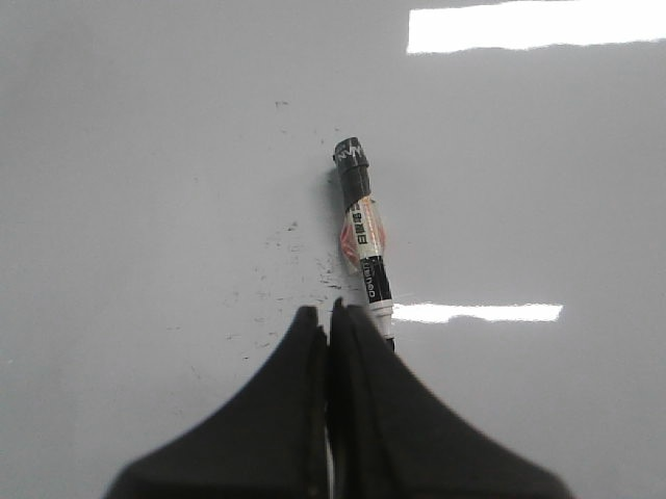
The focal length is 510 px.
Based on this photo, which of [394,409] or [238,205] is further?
[238,205]

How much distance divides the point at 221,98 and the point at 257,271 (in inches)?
5.14

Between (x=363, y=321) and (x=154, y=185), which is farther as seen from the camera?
(x=154, y=185)

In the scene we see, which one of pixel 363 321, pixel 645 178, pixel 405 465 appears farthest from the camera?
pixel 645 178

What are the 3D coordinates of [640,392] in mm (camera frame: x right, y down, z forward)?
(188, 102, 316)

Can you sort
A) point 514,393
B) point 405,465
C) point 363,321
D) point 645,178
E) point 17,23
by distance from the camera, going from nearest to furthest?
point 405,465, point 363,321, point 514,393, point 645,178, point 17,23

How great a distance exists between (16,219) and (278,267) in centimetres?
18.7

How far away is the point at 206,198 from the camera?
14.00 inches

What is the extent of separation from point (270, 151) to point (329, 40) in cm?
9.5

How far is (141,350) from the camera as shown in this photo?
33.5 centimetres

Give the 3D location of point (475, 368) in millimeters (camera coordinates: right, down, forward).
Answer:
(89, 90, 323)

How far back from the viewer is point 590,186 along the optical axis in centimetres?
34.6

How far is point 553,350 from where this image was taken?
32.4 cm

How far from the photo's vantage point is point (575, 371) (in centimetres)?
32.0

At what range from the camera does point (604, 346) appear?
32.3 cm

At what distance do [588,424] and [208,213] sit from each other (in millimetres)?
277

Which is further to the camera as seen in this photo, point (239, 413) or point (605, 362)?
point (605, 362)

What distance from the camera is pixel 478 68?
367 mm

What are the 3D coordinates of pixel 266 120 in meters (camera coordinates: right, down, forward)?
(-0.048, -0.076, 0.366)

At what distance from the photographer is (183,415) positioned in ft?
1.06

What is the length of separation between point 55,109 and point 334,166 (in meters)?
0.21

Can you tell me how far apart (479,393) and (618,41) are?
26.6 cm

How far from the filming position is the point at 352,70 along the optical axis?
0.37 meters
